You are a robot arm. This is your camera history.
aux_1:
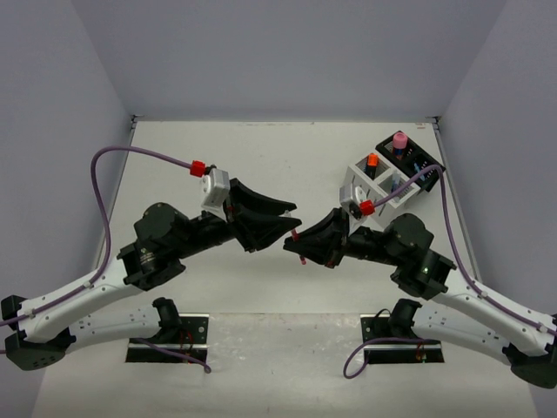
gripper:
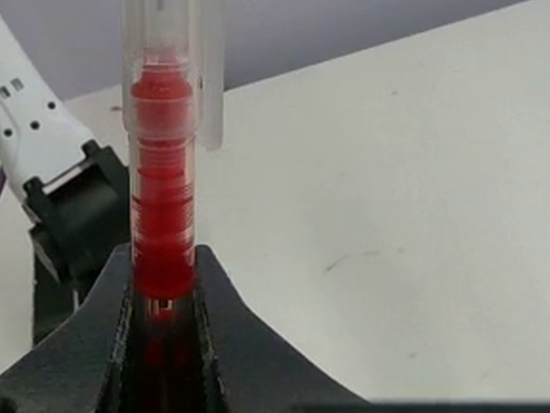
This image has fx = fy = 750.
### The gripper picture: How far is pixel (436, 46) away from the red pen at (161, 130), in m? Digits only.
0.705

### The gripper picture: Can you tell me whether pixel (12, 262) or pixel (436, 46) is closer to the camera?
pixel (12, 262)

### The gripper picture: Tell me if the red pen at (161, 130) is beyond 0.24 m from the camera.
Nope.

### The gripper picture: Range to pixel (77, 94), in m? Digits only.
0.798

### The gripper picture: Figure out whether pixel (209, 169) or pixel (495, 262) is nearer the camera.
pixel (495, 262)

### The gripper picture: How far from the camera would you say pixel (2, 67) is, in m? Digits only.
0.478

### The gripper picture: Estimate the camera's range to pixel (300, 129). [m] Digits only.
0.717

